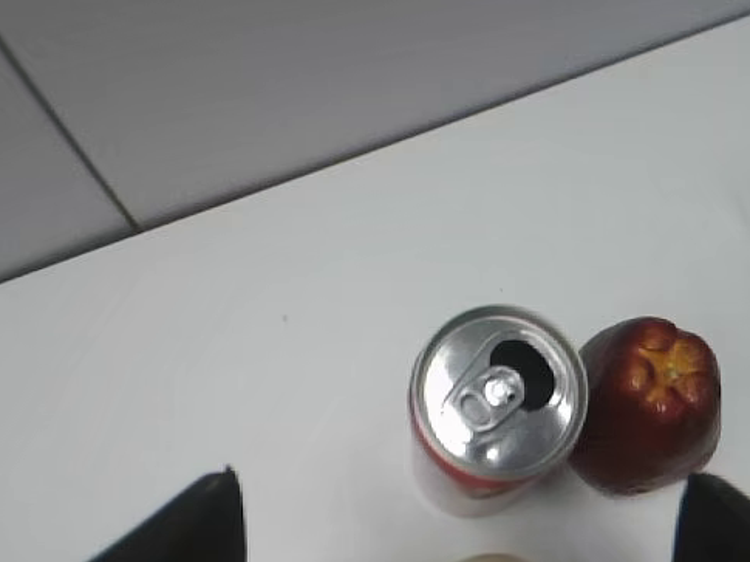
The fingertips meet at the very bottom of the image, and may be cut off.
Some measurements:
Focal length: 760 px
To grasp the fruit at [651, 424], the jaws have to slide right.
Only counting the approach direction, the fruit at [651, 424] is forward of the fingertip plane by 15.6 cm.
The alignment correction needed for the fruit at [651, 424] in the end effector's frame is 7.5 cm to the right and 6.2 cm down.
